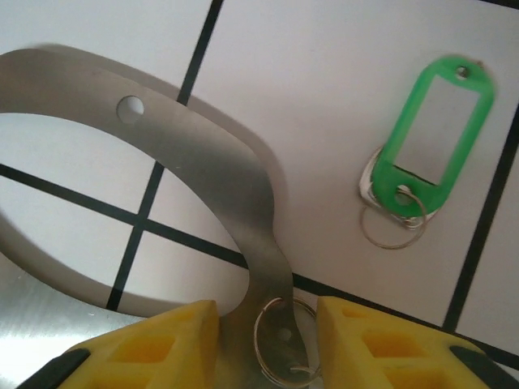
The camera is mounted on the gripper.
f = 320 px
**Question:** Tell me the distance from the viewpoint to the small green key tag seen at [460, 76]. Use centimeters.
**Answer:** 9.3 cm from the camera.

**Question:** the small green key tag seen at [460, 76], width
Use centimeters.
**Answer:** About 2.2 cm across.

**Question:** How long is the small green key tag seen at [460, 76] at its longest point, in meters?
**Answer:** I'd say 0.050 m.

